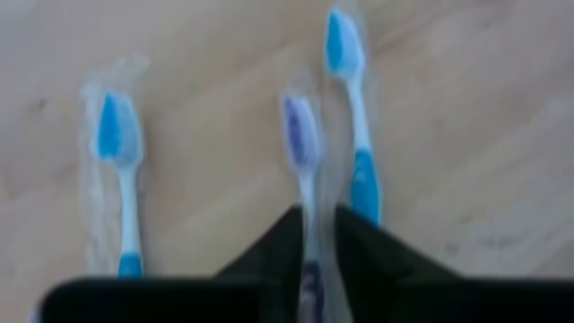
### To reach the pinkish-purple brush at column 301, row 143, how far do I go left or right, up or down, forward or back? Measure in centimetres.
0.5 centimeters to the left / 2.1 centimeters up / 2.3 centimeters forward

